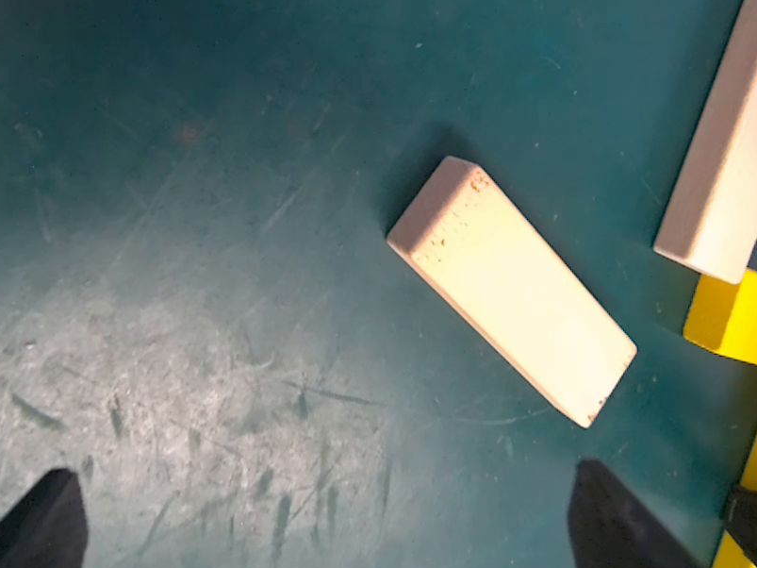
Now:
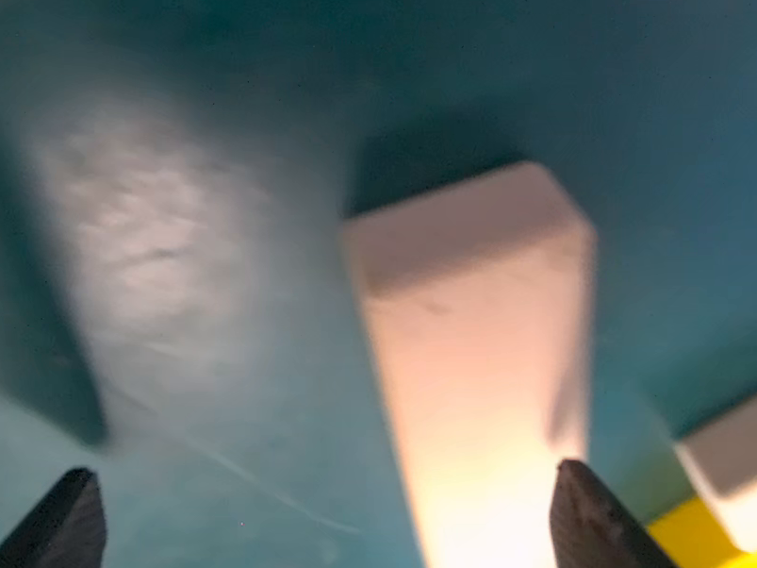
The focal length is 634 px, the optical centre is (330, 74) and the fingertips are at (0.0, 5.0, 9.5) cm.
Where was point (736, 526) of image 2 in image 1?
[715, 269]
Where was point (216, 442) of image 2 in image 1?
[401, 396]
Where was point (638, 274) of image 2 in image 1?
[545, 169]
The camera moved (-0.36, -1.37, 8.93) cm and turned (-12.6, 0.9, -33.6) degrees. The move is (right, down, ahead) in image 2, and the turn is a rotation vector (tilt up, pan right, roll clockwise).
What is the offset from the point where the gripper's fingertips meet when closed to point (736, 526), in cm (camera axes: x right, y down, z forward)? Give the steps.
Same point in image 1: (715, 269)
Lens distortion: small
Corrected for the turn = (715, 269) rotated by (12.6, -0.9, 33.6) degrees = (555, 291)
Shift in y = 291 - 526 = -235 px
Pixels from centre = 291 - 74 = 217 px
Depth = (focal length × move down - pixels from centre × move ahead) / shift = (634 × (-1.37) - 217 × 8.93) / (-235) = (-868.58 - 1937.81) / (-235) = -2806.39 / (-235) = 11.9 cm
Right of the camera ≈ 7.6 cm
Down from the camera ≈ 7.9 cm
From the fingertips = (right, down, depth) - fingertips = (7.6, 7.9, 11.9) - (0.0, 5.0, 9.5) = (7.6, 2.9, 2.4) cm
Between the fingers? no
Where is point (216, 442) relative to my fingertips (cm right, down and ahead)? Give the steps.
Same point in image 1: (401, 396)
Lens distortion: small
Corrected for the turn = (401, 396) rotated by (12.6, -0.9, 33.6) degrees = (249, 227)
Shift in y = 227 - 442 = -215 px
Pixels from centre = 227 - 74 = 153 px
Depth = (focal length × move down - pixels from centre × move ahead) / shift = (634 × (-1.37) - 153 × 8.93) / (-215) = (-868.58 - 1366.29) / (-215) = -2234.87 / (-215) = 10.4 cm
Right of the camera ≈ -1.9 cm
Down from the camera ≈ 5.7 cm
From the fingertips = (right, down, depth) - fingertips = (-1.9, 5.7, 10.4) - (0.0, 5.0, 9.5) = (-1.9, 0.7, 0.9) cm
Between the fingers? maybe
